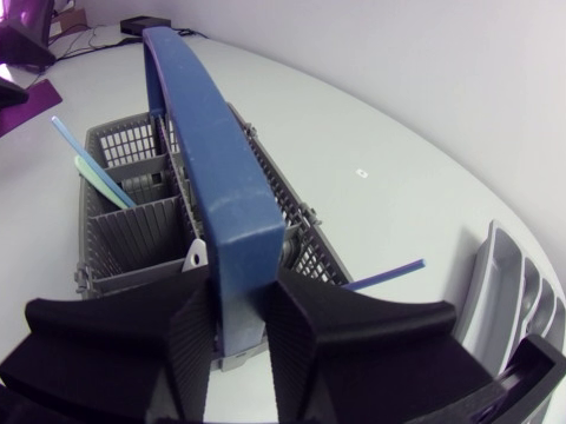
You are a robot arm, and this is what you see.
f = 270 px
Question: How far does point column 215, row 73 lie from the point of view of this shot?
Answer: The depth is 56.8cm.

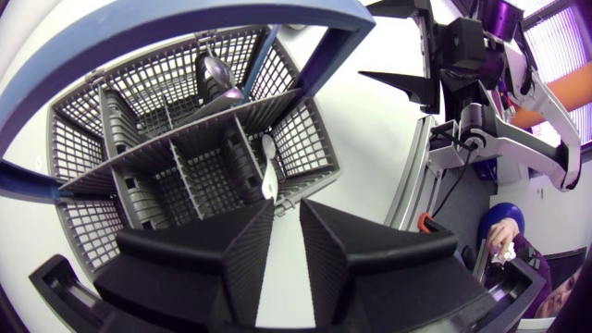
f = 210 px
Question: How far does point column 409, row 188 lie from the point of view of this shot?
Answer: The depth is 30.3cm.

